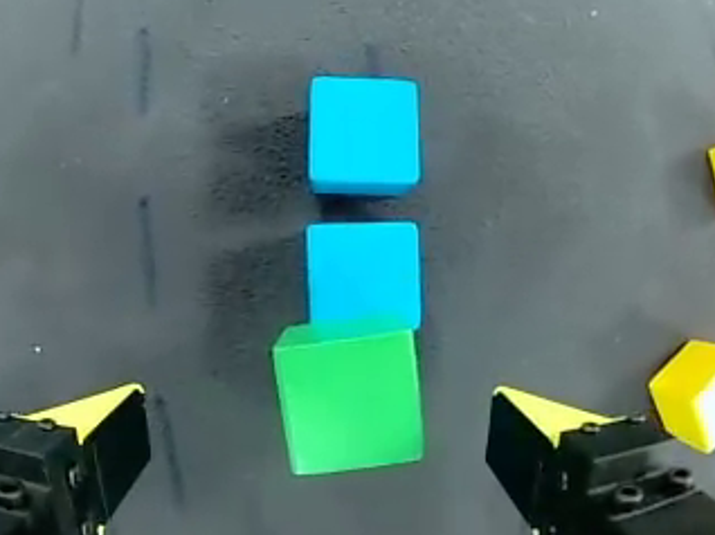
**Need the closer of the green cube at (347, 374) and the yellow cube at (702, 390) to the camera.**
The green cube.

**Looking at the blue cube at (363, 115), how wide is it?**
2.9 centimeters.

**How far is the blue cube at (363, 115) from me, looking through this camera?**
12.8 centimeters.

